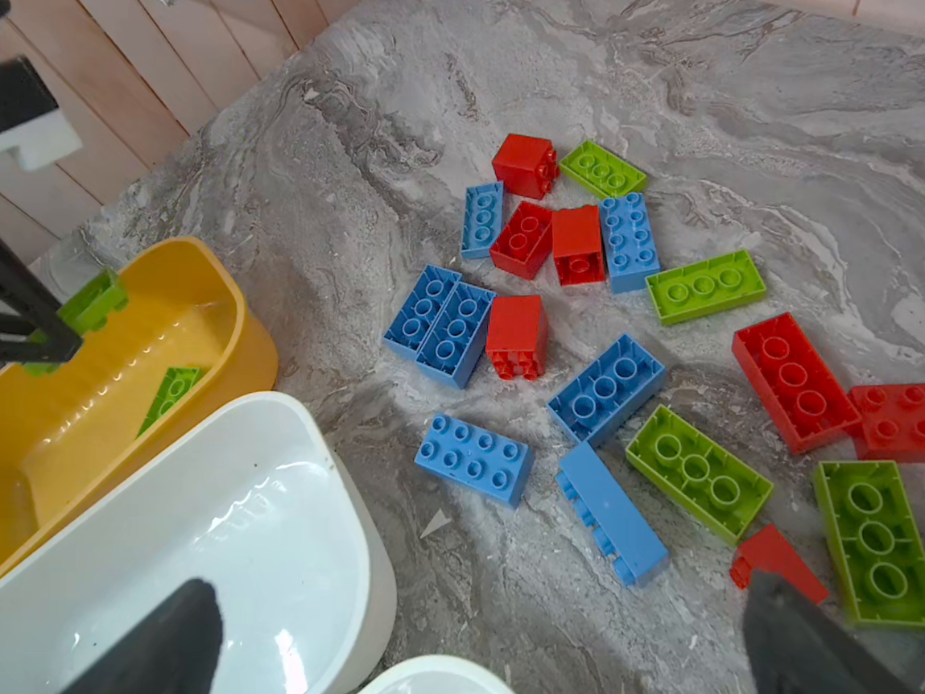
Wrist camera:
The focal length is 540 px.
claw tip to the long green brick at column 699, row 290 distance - 29 centimetres
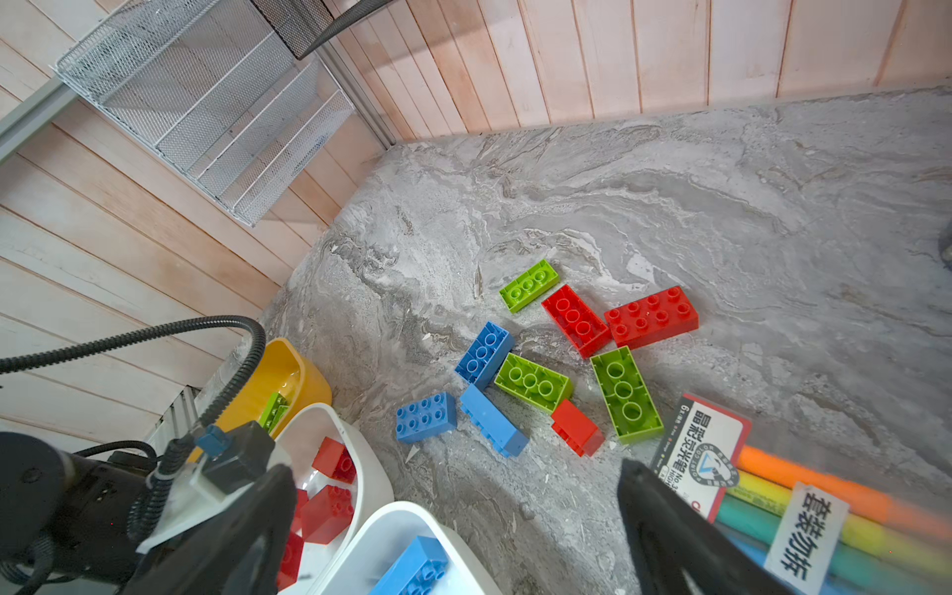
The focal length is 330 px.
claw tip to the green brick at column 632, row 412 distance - 22 centimetres
